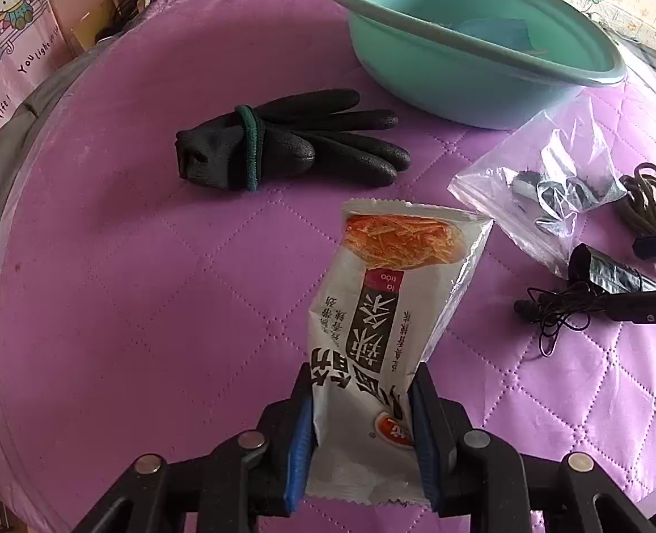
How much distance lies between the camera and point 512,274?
0.194m

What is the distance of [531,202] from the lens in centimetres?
19.8

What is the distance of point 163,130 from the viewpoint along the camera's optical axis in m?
0.246

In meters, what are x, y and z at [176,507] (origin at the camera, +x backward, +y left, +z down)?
(-0.063, 0.038, 0.056)

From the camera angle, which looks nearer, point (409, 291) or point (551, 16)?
point (409, 291)

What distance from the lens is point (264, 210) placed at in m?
0.214

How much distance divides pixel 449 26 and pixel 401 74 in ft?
0.600

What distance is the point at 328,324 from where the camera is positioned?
119mm

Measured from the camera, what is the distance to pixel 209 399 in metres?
0.166

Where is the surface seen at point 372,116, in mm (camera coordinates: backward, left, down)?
(-220, -28, -102)

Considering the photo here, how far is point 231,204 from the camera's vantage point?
0.216 metres

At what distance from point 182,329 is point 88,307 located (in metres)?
0.073

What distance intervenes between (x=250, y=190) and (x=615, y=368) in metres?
0.264

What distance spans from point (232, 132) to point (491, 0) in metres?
0.337

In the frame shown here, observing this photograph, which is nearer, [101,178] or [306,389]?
[306,389]

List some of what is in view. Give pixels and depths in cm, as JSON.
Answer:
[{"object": "purple quilted table", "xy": [140, 289], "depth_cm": 19.1}, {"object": "teal basin", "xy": [481, 79], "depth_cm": 18.5}, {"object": "snack packet", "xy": [396, 300], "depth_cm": 12.1}]

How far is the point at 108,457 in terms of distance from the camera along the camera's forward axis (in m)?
0.147

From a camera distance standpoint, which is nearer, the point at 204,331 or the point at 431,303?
the point at 431,303
